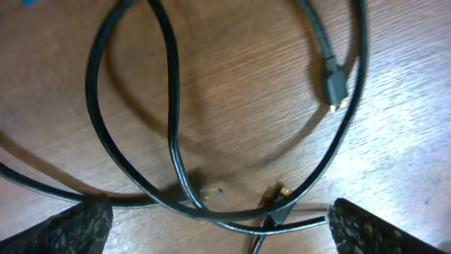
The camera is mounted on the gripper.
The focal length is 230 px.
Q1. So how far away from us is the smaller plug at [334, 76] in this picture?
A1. 6.0 in

